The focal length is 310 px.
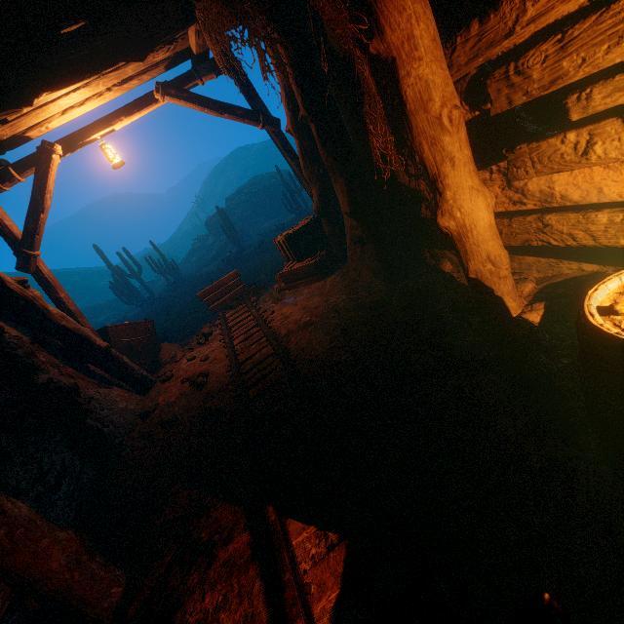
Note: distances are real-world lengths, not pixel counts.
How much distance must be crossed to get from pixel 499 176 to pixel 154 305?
75.5 feet

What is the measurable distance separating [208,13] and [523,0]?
2809 mm

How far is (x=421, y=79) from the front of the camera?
6.99 ft

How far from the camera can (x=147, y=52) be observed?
3.50m

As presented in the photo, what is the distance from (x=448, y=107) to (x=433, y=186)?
0.55 m

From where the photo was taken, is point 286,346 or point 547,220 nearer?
point 547,220

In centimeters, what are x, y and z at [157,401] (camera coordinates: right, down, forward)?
(-253, 146, 510)

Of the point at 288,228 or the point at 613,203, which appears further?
the point at 288,228

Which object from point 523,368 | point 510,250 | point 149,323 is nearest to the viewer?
point 523,368

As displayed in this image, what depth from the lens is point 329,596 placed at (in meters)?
1.80

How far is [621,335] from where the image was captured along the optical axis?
1131 millimetres

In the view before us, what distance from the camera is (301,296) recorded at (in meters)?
6.24

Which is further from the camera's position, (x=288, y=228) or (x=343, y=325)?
(x=288, y=228)

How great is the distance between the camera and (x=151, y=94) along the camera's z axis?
5402 millimetres

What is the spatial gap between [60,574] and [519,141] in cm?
469

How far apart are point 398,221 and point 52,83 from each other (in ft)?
14.0

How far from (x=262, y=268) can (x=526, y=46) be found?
11.8 m

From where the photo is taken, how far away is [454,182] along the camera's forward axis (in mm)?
2402

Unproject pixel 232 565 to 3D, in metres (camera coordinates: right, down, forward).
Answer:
(-0.56, 1.78, 2.20)

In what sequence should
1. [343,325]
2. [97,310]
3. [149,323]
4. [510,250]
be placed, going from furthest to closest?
[97,310]
[149,323]
[343,325]
[510,250]

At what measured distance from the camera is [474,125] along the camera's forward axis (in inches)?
110

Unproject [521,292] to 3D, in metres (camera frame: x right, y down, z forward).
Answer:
(2.07, -0.20, 3.09)

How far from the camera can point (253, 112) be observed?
578 cm
